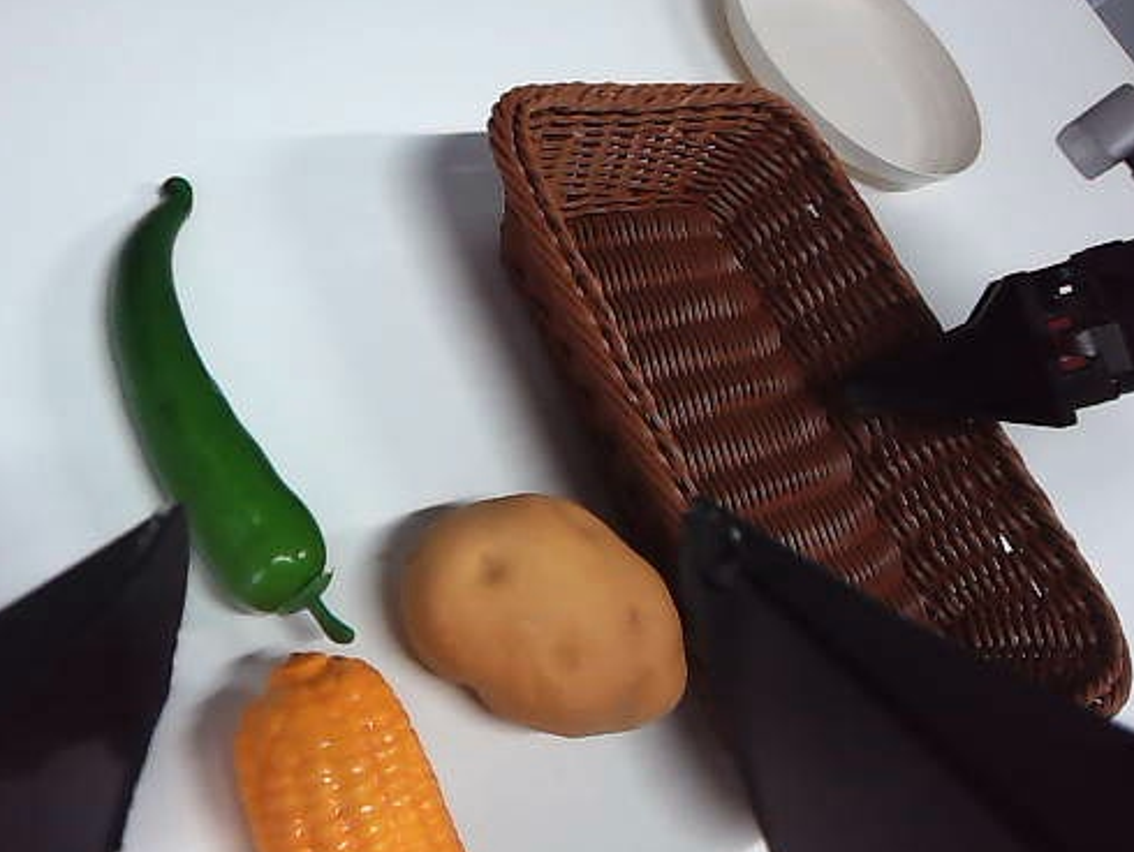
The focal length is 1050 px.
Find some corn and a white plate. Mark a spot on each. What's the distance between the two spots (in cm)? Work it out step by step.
Corn: pixel (350, 788), depth ≈ 26.4 cm
White plate: pixel (848, 47), depth ≈ 67.8 cm
Offset across the image ≈ 41.0 cm
Depth offset = 67.8 - 26.4 = 41.4 cm
Total distance = sqrt(offset across the image^2 + depth offset^2) = sqrt(41.0^2 + 41.4^2) = 58.3 cm
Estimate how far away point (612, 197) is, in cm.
46.9
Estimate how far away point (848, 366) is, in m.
0.462
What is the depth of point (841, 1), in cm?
69.6
